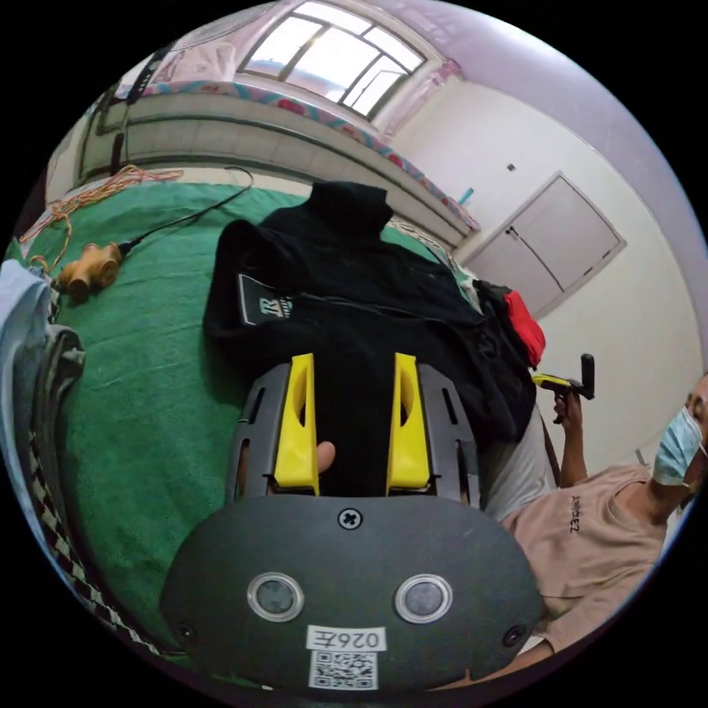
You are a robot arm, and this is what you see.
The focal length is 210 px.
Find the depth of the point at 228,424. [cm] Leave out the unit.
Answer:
18.4
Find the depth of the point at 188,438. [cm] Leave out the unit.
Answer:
15.4
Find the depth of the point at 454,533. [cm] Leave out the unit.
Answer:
4.1
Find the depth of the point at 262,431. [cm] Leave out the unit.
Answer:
7.5
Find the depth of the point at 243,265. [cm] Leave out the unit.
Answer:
24.5
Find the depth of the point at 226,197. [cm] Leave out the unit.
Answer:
33.3
